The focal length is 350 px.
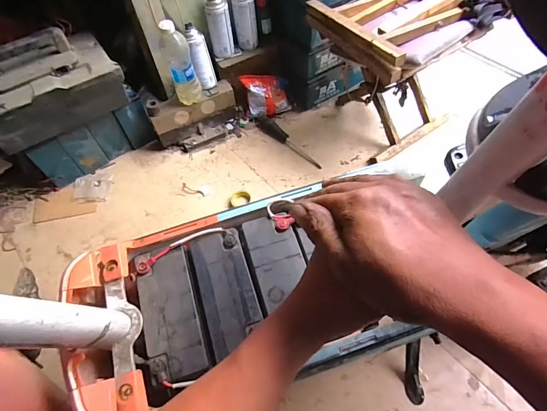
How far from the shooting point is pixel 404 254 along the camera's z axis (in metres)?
0.211

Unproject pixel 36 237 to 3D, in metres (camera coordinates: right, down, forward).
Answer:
(-0.606, 0.081, 0.895)

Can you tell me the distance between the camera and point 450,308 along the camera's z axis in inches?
7.84

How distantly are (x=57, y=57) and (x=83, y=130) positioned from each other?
0.176 metres

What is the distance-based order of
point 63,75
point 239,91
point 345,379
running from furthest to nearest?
point 239,91 > point 63,75 > point 345,379

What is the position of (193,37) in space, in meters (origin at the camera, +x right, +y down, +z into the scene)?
(-0.211, -0.443, 0.924)

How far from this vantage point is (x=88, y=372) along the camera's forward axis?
443mm

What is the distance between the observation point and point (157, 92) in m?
1.012

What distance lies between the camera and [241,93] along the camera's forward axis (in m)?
1.107

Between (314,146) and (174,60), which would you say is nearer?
(174,60)

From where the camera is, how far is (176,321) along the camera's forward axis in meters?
0.452

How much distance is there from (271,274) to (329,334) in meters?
0.201

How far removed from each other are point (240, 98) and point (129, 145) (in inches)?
14.46

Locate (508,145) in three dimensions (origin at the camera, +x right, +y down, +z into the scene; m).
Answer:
(0.218, -0.055, 0.323)

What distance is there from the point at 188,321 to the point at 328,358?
18.3 centimetres

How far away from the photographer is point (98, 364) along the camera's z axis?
46.2 cm

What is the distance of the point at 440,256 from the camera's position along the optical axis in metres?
0.212

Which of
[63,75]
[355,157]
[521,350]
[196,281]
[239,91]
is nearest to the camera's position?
[521,350]

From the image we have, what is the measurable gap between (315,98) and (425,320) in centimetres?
97.0

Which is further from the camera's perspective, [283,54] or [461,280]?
[283,54]

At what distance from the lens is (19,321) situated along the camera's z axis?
292 millimetres

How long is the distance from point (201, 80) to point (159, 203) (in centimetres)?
36.0

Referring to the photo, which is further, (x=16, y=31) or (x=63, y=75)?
(x=16, y=31)
